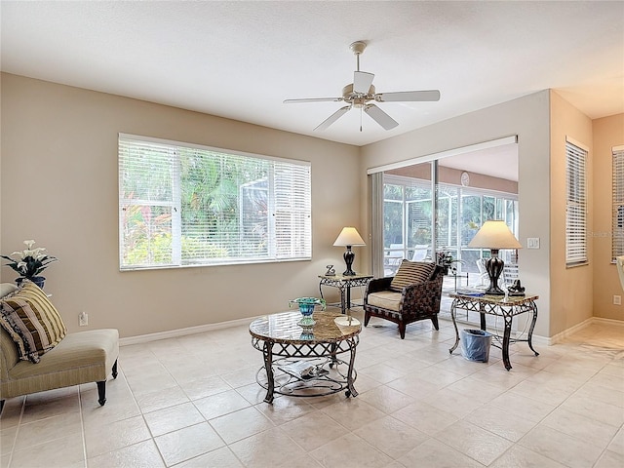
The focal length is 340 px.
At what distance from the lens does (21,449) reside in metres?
2.00

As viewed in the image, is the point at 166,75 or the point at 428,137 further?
the point at 428,137

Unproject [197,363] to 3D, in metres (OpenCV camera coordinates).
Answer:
(-1.12, 1.26, 3.37)

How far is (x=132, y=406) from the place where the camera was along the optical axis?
8.28 feet

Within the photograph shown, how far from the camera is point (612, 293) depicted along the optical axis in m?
4.64

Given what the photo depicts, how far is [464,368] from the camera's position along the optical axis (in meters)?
3.19

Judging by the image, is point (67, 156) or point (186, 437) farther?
point (67, 156)

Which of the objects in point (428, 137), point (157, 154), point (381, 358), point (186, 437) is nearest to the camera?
point (186, 437)

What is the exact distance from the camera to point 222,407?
249 cm

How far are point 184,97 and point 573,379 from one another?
188 inches

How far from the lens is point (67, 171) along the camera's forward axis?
3668 millimetres

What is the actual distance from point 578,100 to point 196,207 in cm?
486

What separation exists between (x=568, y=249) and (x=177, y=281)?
4.85 m

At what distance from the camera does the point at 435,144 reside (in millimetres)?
4996

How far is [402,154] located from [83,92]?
4308 millimetres

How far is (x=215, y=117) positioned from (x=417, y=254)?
360 centimetres

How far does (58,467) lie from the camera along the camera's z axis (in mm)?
1855

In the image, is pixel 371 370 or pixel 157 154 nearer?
pixel 371 370

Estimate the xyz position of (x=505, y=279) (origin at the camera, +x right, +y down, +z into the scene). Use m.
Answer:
(2.45, 0.57, 4.37)

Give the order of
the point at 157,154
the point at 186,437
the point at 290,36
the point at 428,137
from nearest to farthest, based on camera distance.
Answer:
the point at 186,437, the point at 290,36, the point at 157,154, the point at 428,137

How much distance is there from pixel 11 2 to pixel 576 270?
6099mm

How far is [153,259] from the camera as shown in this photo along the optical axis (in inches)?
164

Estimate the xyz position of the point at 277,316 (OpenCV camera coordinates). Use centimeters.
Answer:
(-33, 79, 331)
